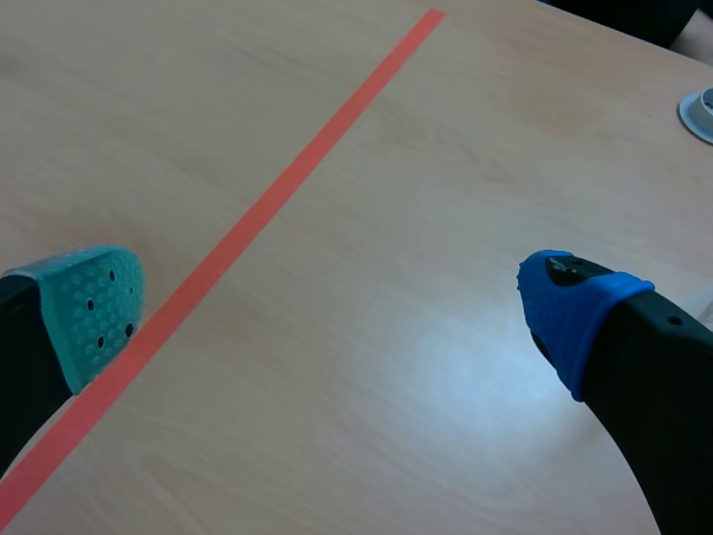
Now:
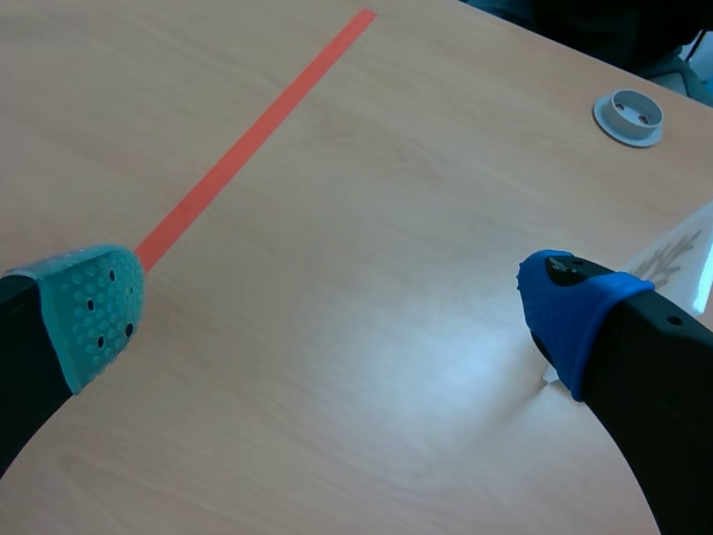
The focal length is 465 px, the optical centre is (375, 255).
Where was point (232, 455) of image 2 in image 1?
[305, 461]
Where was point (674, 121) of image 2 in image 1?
out of view
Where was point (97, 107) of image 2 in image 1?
[175, 111]
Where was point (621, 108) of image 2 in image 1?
[710, 107]
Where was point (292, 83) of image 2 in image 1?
[361, 85]
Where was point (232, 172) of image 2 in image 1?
[303, 174]
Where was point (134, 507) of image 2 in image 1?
[210, 507]
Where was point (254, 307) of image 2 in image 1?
[326, 311]
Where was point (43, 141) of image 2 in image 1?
[125, 144]
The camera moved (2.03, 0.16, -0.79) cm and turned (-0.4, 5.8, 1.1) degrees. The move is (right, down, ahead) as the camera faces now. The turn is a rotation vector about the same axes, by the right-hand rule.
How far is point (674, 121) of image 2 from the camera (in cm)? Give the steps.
Match in image 1: out of view, so can't triangulate
Estimated depth: about 53.5 cm
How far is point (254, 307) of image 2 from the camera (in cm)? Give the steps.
Match in image 1: (326, 311)
Lens distortion: small
Corrected for the turn = (326, 311) rotated by (0.4, -5.8, -1.1) degrees = (279, 310)
Disparity in x = 279 - 254 = 25 px
Pixels from centre = 279 - 375 = -96 px
Depth = (focal length * move right - pixels from centre * move ahead) / disparity = (465 * 2.03 - (-96) * (-0.79)) / 25 = (943.95 - 75.84) / 25 = 868.11 / 25 = 34.7 cm
